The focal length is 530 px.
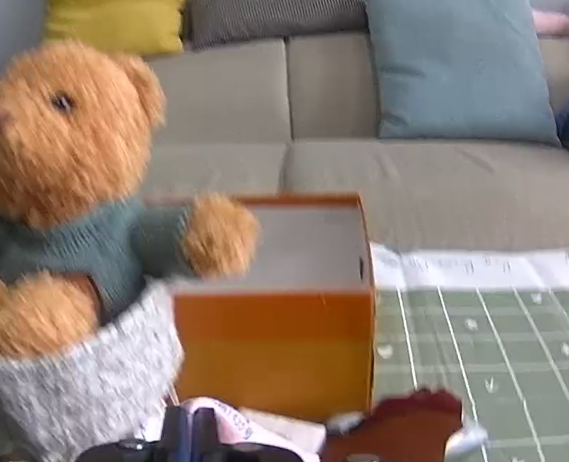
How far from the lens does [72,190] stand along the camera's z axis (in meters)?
0.263

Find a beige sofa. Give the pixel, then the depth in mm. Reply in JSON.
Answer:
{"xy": [485, 183], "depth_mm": 871}

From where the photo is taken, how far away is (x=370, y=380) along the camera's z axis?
14.58 inches

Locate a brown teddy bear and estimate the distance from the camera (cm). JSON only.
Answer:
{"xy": [65, 172], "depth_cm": 25.7}

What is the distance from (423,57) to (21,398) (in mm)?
1155

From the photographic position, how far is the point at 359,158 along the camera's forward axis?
102.2cm

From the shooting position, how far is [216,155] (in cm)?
118.3

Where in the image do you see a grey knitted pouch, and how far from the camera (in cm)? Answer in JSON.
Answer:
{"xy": [71, 391], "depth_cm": 23.0}

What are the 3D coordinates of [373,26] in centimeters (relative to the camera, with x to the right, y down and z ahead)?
(23.2, -50.7, 124.9)

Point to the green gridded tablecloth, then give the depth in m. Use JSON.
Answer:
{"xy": [555, 382], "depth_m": 0.418}

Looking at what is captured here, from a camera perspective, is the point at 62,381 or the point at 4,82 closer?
the point at 62,381

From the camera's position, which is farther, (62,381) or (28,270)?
(28,270)

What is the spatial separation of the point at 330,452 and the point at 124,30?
1284 mm

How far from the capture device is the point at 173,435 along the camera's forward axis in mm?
112

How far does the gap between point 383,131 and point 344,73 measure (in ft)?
0.712

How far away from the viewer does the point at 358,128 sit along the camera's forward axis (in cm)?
128.7

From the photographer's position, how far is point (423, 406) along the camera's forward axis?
0.359 meters

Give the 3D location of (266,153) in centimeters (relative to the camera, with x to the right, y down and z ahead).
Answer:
(-3.7, -16.9, 116.3)

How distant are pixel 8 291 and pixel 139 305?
6.6 centimetres

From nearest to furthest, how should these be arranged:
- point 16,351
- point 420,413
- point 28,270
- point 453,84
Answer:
point 16,351
point 28,270
point 420,413
point 453,84

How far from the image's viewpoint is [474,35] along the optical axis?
1.157 m

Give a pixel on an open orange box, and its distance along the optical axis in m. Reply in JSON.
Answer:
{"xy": [285, 342], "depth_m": 0.361}

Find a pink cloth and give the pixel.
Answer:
[227, 418]
